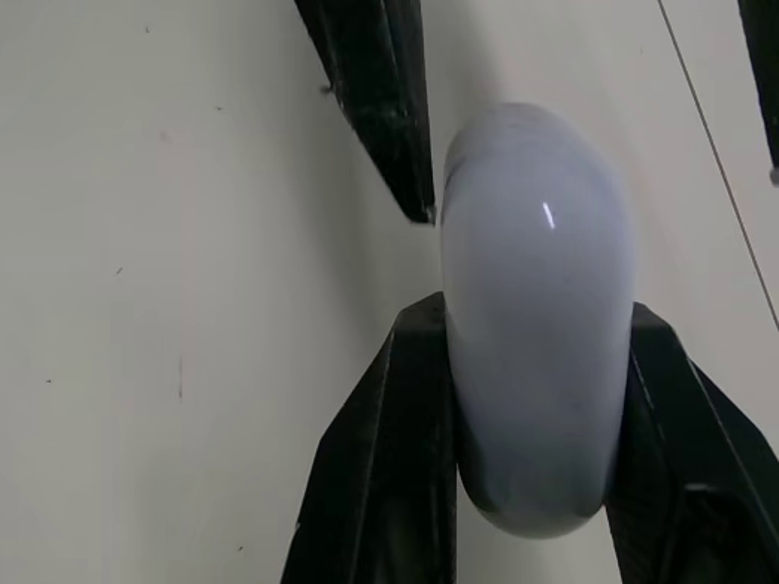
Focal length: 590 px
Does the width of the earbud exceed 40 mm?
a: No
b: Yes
a
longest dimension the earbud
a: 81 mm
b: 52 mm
b
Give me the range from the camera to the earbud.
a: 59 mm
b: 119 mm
a
